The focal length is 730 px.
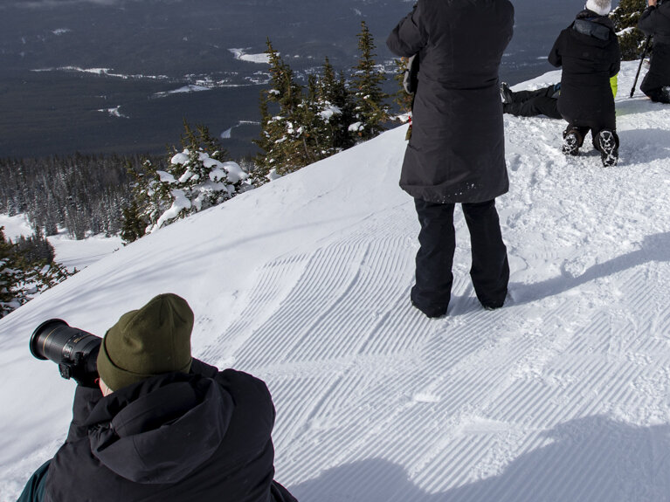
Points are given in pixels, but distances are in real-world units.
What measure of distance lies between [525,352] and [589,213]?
203 cm

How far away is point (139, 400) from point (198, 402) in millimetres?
156

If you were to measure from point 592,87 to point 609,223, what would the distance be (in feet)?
5.35

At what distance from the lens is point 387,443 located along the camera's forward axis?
3463 mm

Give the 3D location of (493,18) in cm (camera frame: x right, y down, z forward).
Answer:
(86, -127, 379)

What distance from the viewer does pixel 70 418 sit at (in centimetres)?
459

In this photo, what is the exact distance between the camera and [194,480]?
2.36 m

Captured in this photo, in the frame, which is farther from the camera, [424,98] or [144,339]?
[424,98]

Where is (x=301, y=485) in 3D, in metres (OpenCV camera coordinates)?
(-0.08, 0.93, 3.32)

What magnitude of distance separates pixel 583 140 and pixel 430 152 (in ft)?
11.1

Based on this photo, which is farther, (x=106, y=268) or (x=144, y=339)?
(x=106, y=268)

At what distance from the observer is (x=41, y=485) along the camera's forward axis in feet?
10.1

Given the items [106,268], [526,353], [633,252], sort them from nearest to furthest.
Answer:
[526,353] < [633,252] < [106,268]

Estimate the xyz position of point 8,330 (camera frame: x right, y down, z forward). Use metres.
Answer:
(-2.20, 0.49, 6.24)

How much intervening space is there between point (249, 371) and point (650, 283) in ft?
7.92

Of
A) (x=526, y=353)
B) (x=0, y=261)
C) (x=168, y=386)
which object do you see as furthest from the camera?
(x=0, y=261)

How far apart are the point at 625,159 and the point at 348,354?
381cm

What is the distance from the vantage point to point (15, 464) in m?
4.23

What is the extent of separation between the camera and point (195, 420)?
2295 millimetres

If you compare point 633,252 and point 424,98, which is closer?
point 424,98

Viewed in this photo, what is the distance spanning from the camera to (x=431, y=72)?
3961 millimetres

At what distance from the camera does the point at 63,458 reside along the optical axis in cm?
251

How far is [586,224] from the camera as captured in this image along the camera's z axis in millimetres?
5342
